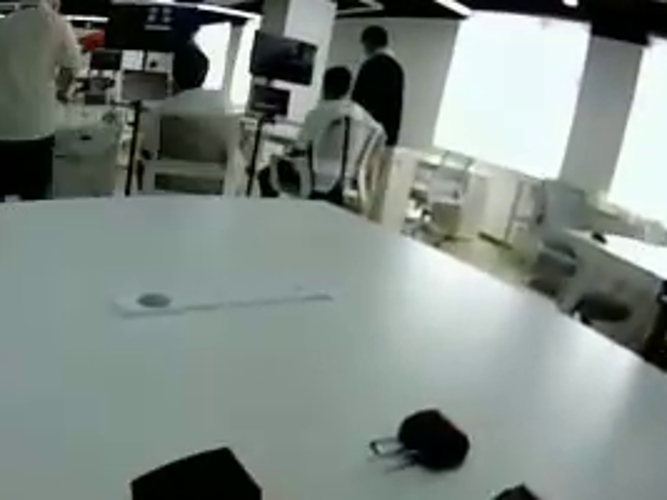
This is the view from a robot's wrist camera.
more distant of the surface at column 473, row 131 / the surface at column 208, row 303:
the surface at column 473, row 131
the surface at column 153, row 346 range from camera:
50.7 centimeters
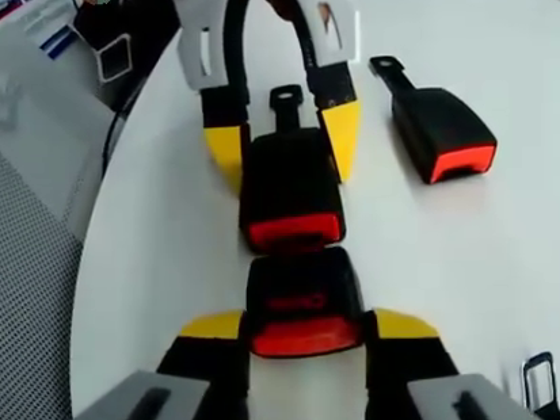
more distant of the surface at column 254, row 144 / the surface at column 396, row 16:
the surface at column 396, row 16
the surface at column 144, row 183 range from camera:
20.7 centimeters
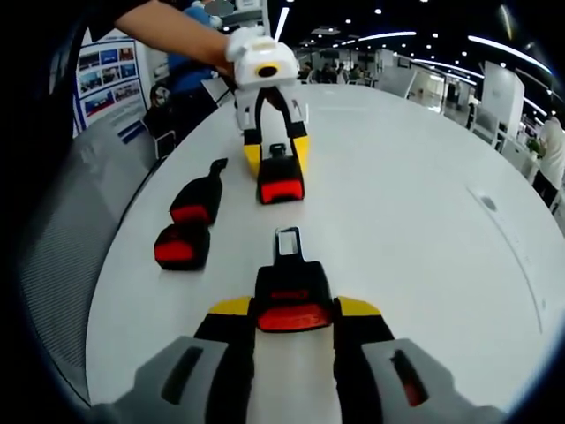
more distant of the surface at column 229, row 308 / the surface at column 386, row 362:
the surface at column 229, row 308
the surface at column 429, row 121 range from camera:
51.1 centimeters
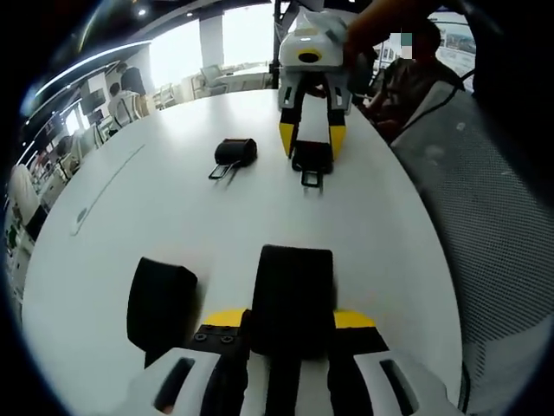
more distant of the surface at column 387, row 165 / the surface at column 264, row 206:
the surface at column 387, row 165
the surface at column 194, row 329 range from camera:
11.1 centimeters
